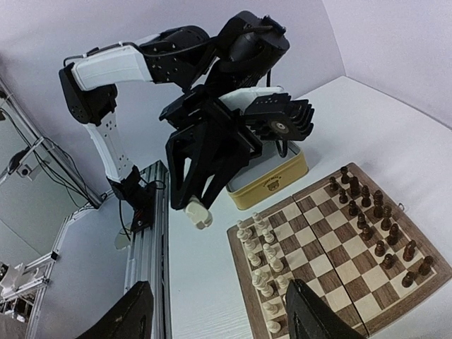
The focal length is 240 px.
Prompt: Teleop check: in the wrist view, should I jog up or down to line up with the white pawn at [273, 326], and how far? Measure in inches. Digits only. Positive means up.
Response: -9.0

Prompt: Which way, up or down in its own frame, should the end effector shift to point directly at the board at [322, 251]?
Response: down

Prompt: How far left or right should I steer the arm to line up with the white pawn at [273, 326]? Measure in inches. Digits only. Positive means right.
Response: 2.9

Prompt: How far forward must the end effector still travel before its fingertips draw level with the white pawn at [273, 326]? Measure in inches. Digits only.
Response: 3.7

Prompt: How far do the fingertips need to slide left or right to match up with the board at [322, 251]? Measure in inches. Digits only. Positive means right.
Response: 6.2

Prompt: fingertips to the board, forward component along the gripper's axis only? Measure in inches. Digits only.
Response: 7.3

